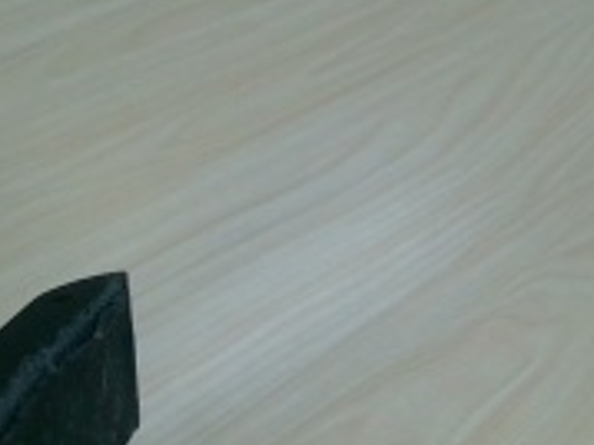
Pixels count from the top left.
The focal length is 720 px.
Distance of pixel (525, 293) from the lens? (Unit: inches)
It's about 13.5 inches away.
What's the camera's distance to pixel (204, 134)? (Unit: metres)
Around 0.367 metres.
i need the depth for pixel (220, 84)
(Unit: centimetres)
The camera is 38.9 centimetres from pixel (220, 84).
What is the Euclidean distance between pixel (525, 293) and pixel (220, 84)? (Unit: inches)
They're about 7.5 inches apart.
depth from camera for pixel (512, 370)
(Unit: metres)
Pixel (512, 370) sits about 0.318 metres away.
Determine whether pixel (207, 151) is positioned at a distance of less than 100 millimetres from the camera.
No.
